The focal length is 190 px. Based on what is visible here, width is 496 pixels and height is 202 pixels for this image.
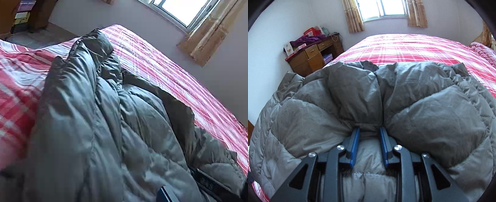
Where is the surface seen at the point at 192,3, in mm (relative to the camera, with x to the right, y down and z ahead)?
(856, -1228, 1960)

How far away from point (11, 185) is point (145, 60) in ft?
2.353

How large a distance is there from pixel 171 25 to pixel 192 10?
0.372 metres

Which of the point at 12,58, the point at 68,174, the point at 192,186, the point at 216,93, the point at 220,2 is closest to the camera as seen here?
the point at 68,174

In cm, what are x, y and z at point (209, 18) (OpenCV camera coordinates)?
(100.1, -99.5, 187.1)

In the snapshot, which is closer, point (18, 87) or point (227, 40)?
point (18, 87)

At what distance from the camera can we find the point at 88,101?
133mm

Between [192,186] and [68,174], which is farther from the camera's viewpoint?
[192,186]

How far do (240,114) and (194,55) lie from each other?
1.127m

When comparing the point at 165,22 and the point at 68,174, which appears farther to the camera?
the point at 165,22

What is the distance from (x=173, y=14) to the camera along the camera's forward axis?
206.4 centimetres

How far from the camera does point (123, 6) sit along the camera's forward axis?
1986 mm

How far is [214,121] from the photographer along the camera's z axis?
2.481 feet

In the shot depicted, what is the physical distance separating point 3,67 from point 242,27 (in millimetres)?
2523

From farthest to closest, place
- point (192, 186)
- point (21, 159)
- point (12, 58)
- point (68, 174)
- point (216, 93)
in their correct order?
point (216, 93) → point (12, 58) → point (192, 186) → point (21, 159) → point (68, 174)

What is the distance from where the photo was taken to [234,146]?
27.44 inches

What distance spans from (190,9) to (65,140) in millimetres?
2394

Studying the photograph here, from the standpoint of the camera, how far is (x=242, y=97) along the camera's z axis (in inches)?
87.61

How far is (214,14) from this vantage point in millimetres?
1833

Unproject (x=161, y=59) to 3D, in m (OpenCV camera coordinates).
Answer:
(0.227, -0.255, 1.101)

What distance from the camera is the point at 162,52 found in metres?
2.184

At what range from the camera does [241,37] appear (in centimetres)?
192.6

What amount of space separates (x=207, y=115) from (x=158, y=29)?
1612 millimetres
